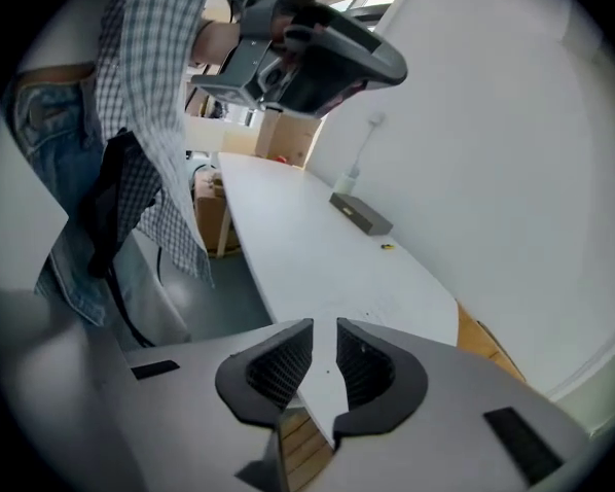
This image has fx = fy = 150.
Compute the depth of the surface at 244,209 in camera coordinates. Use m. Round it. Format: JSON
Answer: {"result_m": 0.37}
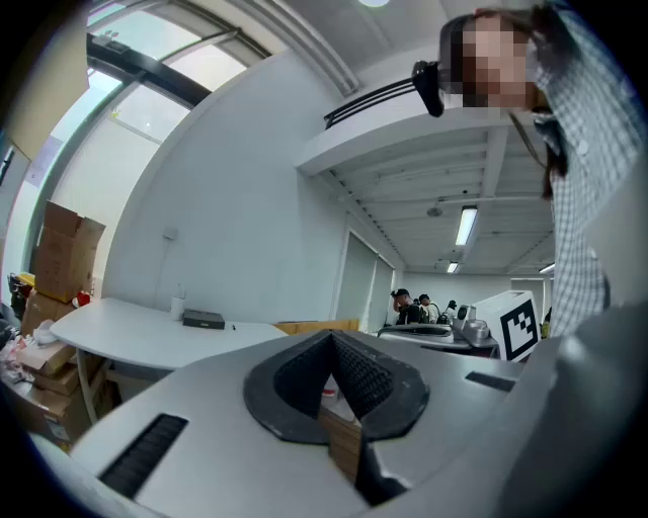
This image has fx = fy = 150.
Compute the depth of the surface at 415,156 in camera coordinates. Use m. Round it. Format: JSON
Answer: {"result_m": 1.33}
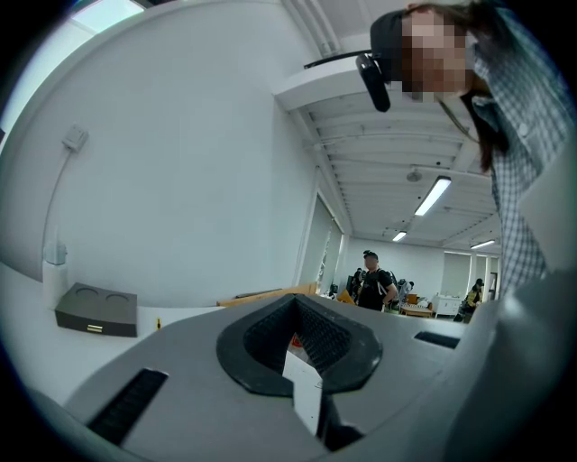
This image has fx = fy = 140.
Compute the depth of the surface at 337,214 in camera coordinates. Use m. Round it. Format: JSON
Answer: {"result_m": 3.42}
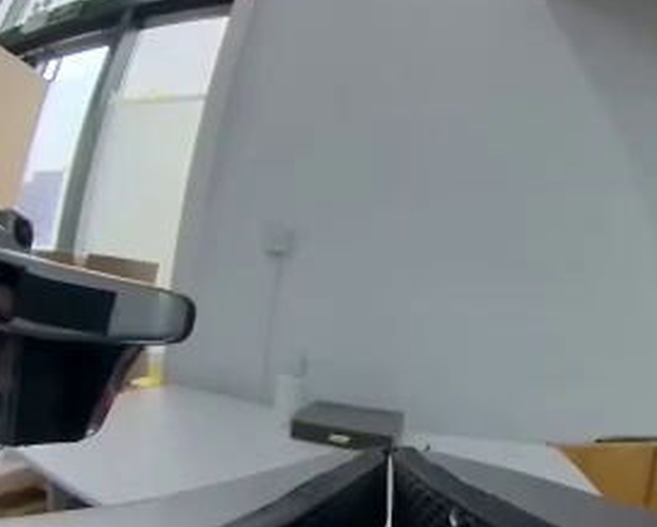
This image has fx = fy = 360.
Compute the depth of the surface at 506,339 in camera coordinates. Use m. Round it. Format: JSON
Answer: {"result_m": 0.96}
